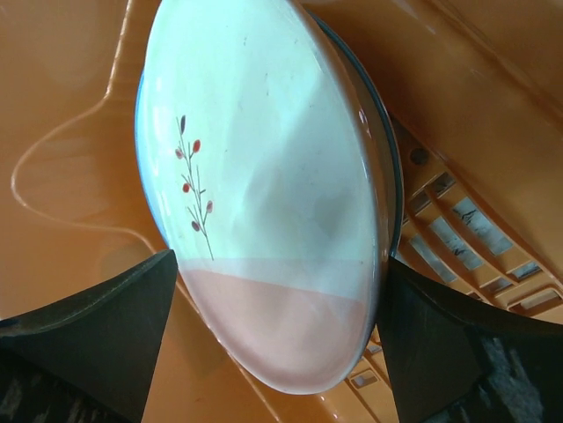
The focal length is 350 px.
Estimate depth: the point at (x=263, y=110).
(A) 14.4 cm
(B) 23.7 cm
(A) 14.4 cm
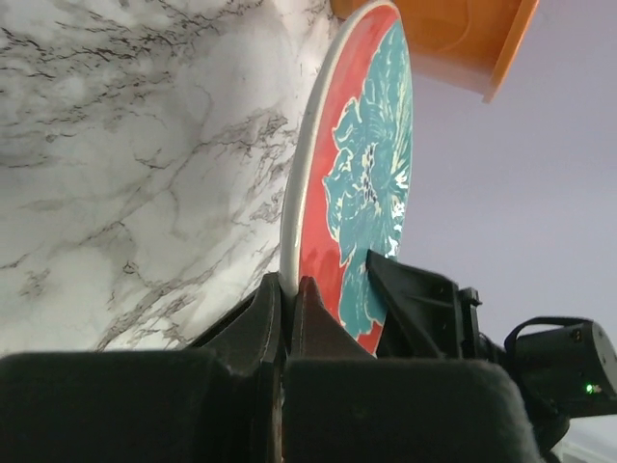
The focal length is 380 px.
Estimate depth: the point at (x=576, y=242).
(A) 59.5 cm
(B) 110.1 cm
(A) 59.5 cm
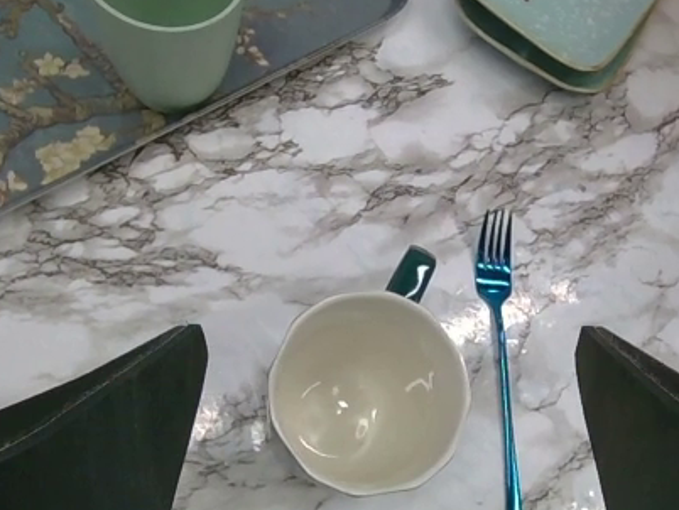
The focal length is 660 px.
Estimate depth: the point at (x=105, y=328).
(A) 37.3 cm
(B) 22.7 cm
(A) 37.3 cm
